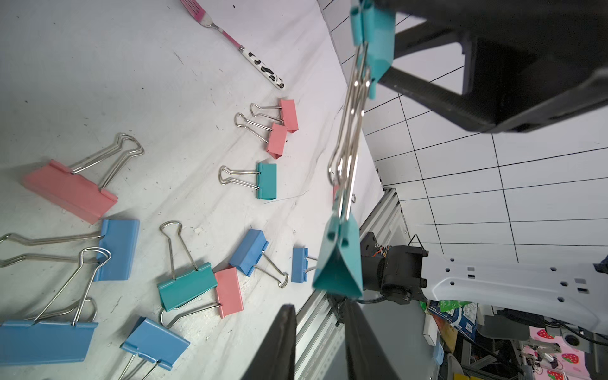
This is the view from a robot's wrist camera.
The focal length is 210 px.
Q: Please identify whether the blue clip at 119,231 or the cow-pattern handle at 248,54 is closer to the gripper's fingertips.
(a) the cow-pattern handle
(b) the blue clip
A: (b)
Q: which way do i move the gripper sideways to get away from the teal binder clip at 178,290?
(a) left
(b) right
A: (b)
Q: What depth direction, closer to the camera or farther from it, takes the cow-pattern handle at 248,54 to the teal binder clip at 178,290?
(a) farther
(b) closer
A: (b)
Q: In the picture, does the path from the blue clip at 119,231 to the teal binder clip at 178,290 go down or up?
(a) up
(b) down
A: (b)
